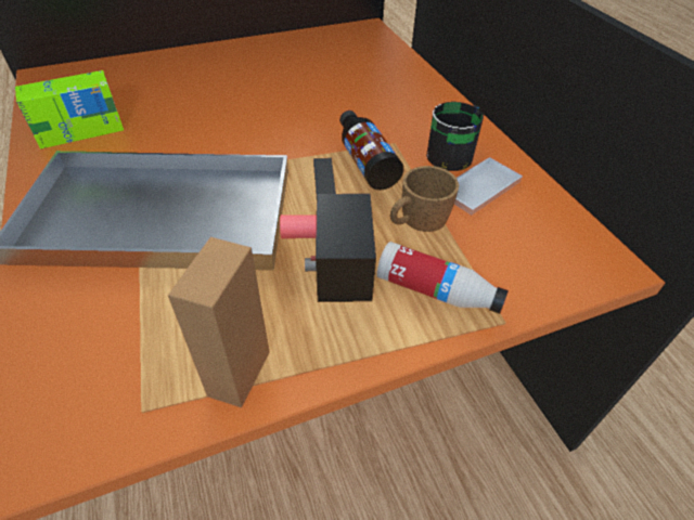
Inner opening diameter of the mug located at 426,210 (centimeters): 7
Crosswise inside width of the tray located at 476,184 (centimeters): 6
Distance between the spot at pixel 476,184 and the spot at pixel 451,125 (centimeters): 12
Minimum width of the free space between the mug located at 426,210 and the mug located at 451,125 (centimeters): 9
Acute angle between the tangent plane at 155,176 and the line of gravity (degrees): 90
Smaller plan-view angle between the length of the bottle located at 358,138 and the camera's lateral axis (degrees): 70
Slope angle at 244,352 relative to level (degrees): 90
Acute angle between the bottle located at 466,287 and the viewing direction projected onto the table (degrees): 66
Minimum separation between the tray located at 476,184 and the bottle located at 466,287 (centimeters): 14
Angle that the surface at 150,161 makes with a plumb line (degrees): 0
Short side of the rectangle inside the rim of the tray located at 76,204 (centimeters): 20
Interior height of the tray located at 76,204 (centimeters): 3
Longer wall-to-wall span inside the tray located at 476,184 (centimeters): 12
